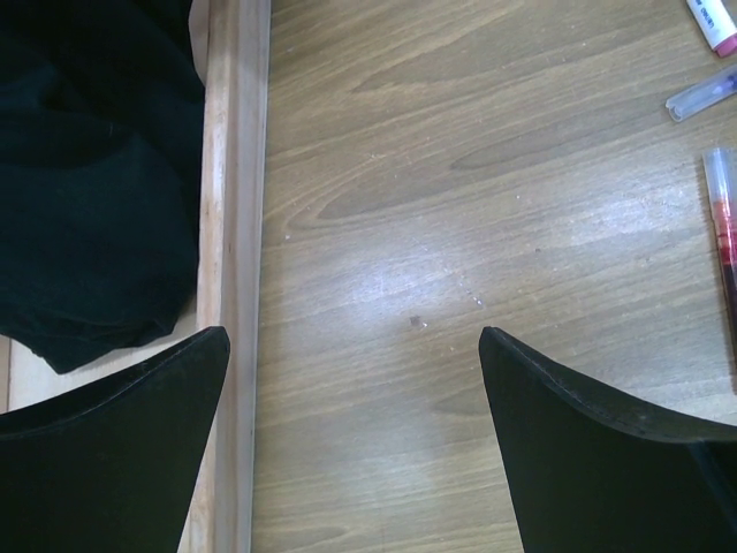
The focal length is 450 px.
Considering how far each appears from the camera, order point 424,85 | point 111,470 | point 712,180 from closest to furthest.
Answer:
point 111,470, point 712,180, point 424,85

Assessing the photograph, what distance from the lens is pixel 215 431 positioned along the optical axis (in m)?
0.274

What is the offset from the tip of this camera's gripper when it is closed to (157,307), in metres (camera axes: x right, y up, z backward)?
(-0.118, 0.004, -0.110)

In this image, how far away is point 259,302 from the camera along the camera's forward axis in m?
0.323

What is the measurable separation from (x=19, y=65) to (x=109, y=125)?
4.3cm

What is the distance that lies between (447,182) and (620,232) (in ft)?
0.358

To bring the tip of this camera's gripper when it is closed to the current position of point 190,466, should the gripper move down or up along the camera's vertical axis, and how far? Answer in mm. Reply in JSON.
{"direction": "down", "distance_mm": 31}

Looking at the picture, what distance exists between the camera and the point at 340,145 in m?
0.312

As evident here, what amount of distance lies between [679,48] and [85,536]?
350 mm

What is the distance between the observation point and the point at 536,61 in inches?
11.15

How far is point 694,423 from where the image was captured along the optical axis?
7.4 cm

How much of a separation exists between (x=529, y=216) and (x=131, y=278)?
238 mm

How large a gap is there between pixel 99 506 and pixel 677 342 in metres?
0.292

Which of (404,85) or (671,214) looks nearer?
(671,214)

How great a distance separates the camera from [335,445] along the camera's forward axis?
308 millimetres

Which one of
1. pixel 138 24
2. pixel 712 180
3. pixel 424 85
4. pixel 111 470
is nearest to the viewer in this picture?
pixel 111 470

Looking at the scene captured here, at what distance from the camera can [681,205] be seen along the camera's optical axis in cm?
26.3

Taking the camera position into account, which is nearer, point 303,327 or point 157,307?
point 157,307

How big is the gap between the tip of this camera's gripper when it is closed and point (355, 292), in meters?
0.159

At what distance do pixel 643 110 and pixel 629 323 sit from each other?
0.128m

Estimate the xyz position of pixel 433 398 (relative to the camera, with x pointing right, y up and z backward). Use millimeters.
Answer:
(40, -76, -294)

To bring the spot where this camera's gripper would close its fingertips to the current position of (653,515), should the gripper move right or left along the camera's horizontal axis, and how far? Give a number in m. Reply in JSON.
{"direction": "right", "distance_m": 0.046}

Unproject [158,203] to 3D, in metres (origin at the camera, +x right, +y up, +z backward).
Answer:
(-0.123, 0.045, -0.259)

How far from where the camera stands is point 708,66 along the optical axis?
0.856 ft

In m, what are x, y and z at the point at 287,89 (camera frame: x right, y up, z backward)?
(-0.060, 0.138, -0.322)

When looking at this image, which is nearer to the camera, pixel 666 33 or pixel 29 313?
pixel 29 313

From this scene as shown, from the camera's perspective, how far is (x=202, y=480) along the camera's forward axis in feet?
0.895
